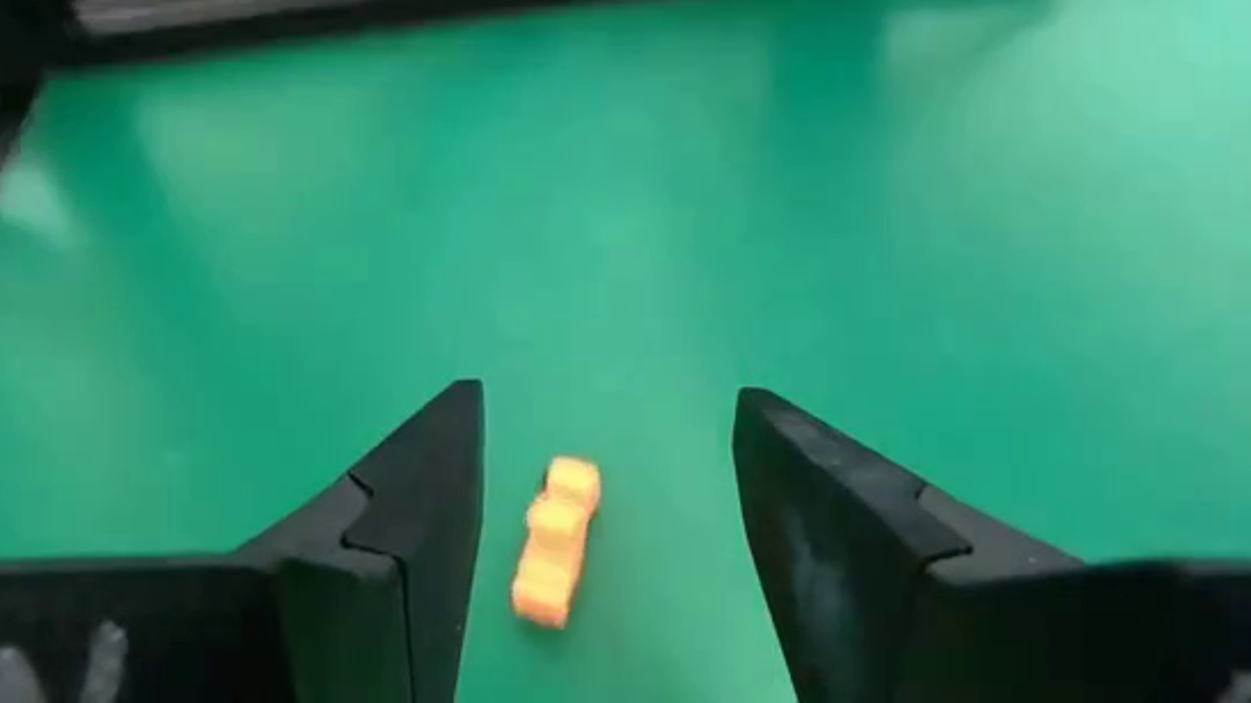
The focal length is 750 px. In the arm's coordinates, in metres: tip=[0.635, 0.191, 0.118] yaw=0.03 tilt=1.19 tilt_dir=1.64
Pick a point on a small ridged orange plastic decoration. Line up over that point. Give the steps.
Small ridged orange plastic decoration: pixel (562, 509)
Where the gripper would land: (625, 622)
Offset right in the image ≈ -0.011 m
Offset up in the image ≈ 0.018 m
Image right, in the arm's axes = (cos(yaw), sin(yaw)) = (cos(0.03), sin(0.03)) = (1.000, 0.030)
Image up, in the arm's axes = (-sin(yaw), cos(yaw)) = (-0.030, 1.000)
Move = offset right × image right + offset up × image up = -0.011 × (1.000, 0.030) + 0.018 × (-0.030, 1.000) = (-0.012, 0.018) m
Goal = tip + move = (0.635, 0.191) + (-0.012, 0.018) = (0.623, 0.209) m
Length of the move = √((-0.012)² + 0.018²) = 0.022 m
Lined up before the move (within 0.02 m)? 0.022 ≥ 0.02, so no
